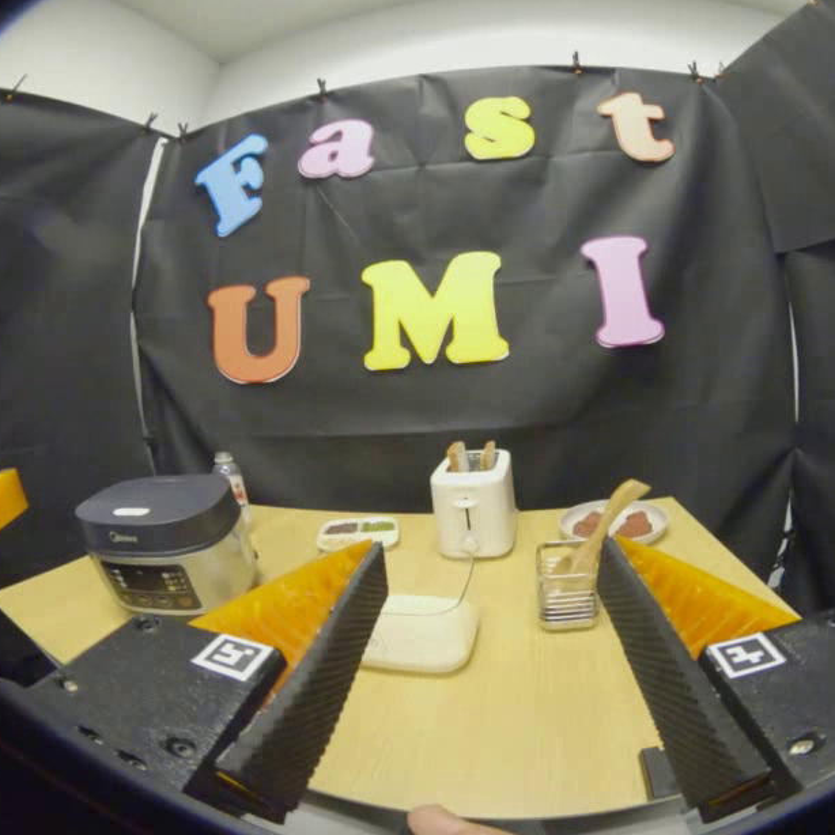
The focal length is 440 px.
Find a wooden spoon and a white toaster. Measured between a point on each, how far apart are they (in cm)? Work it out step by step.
Wooden spoon: at (624, 498), depth ~ 47.6 cm
White toaster: at (473, 503), depth ~ 66.2 cm
Difference across the image ~ 19.2 cm
Depth difference = 66.2 - 47.6 = 18.6 cm
Distance = sqrt(difference across the image**2 + depth difference**2) = sqrt(19.2**2 + 18.6**2) = 26.7 cm
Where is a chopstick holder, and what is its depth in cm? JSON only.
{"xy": [569, 588], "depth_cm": 44.4}
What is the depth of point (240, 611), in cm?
8.8
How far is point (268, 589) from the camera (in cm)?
10.3
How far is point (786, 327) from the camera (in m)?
0.95
